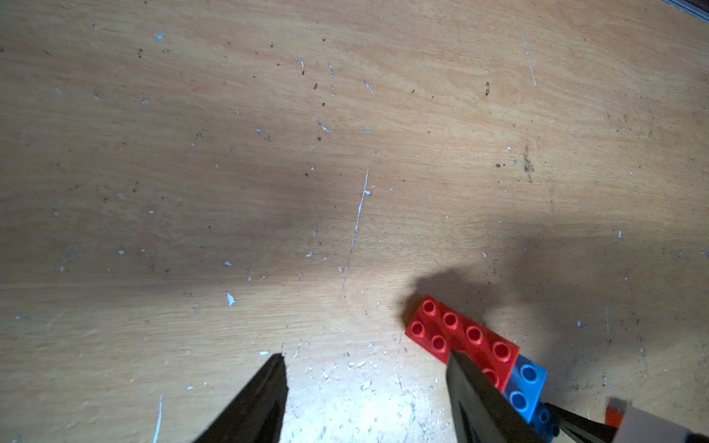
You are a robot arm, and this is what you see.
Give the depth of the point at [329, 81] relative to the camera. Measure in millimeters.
I'd say 190 millimeters.
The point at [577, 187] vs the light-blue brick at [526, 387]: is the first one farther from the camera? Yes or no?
yes
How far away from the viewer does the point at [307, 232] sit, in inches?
Close to 6.9 inches.
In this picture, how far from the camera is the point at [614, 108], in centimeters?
About 29.3 centimeters.
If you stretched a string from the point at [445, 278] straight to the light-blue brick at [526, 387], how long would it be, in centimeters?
It's about 8.0 centimeters.
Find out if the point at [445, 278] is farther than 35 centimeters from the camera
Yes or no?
no
